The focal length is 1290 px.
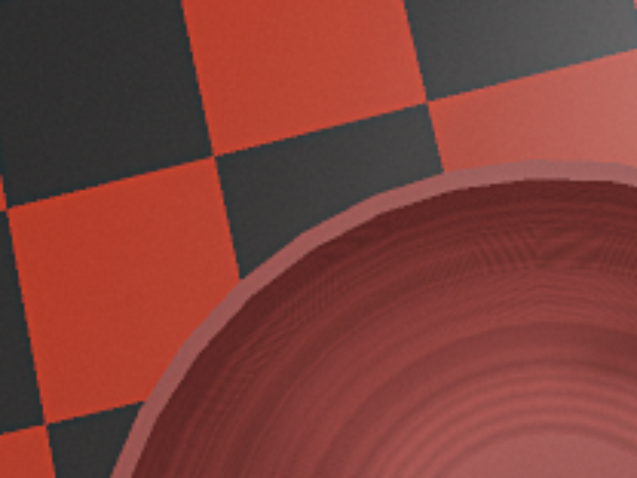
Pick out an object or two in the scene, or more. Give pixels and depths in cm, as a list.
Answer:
- bowl [607,402]: 23.5 cm

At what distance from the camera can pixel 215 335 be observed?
20.3 centimetres

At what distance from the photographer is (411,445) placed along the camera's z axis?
0.791ft

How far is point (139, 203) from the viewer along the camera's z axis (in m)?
0.26

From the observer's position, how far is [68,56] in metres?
0.27

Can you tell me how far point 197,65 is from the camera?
26.2 centimetres

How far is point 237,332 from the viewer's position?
209 mm
